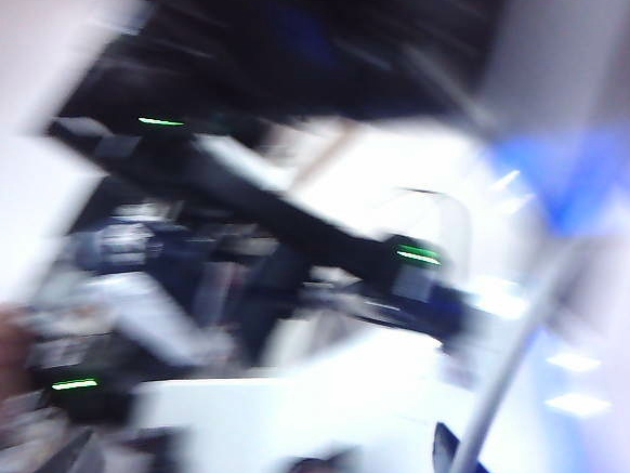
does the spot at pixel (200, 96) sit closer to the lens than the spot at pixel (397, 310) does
Yep.
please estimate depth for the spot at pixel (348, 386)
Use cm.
60.8 cm.
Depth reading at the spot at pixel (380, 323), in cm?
47.2 cm.
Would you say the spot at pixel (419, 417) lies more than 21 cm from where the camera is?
Yep.
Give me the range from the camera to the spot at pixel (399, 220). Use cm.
70.8 cm.
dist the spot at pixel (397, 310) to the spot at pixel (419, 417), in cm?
11.8 cm.
